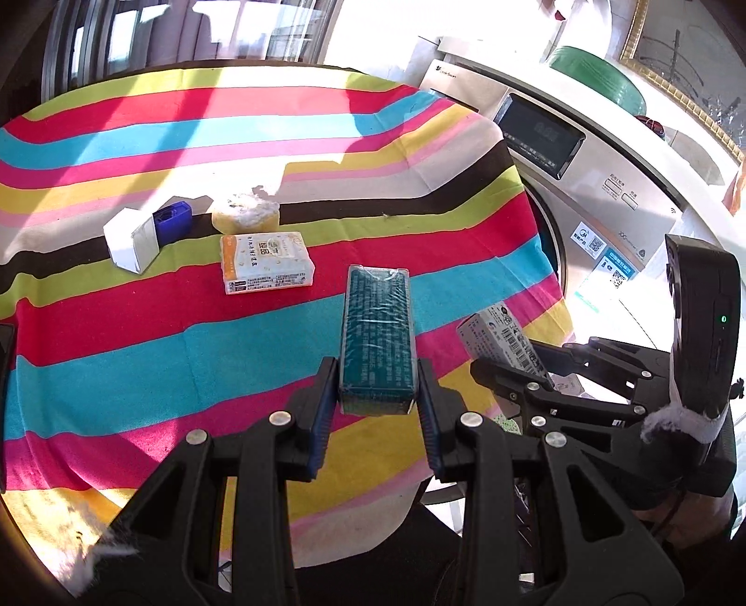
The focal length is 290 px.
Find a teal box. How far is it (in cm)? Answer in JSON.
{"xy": [376, 336], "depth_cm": 12.1}
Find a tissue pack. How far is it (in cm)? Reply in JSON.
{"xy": [266, 261], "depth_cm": 20.9}
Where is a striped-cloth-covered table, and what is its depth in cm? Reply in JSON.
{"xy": [279, 121], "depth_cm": 40.2}
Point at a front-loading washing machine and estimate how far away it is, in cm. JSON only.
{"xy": [582, 186], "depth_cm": 34.5}
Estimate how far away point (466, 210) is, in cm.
42.1
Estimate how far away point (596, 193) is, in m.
0.332
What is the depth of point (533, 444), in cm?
6.8
